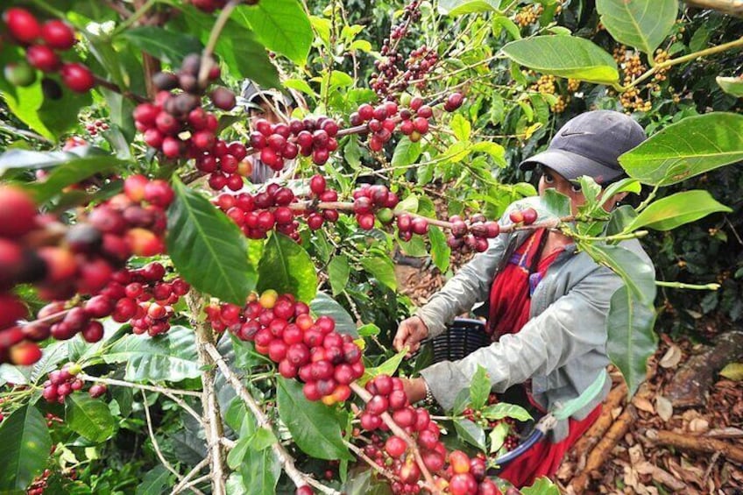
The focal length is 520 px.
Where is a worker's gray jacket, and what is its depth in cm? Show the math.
Position in the image: (541, 338)
Endpoints: (421, 373), (650, 265)
Apparent size = √((650 - 421)² + (373 - 265)²) = 253 px
Physical size ≈ 49.5 cm
Depth = focal length · physical size / apparent size = 520 · 49.5 / 253 = 101.7 cm
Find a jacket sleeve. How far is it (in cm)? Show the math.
Position in the image: (534, 341)
Endpoints: (435, 397), (620, 285)
Apparent size = √((620 - 435)² + (397 - 285)²) = 216 px
Physical size ≈ 41.2 cm
Depth = focal length · physical size / apparent size = 520 · 41.2 / 216 = 99.2 cm
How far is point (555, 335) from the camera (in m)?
0.994
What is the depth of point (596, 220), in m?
0.566
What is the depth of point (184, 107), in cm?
39.6
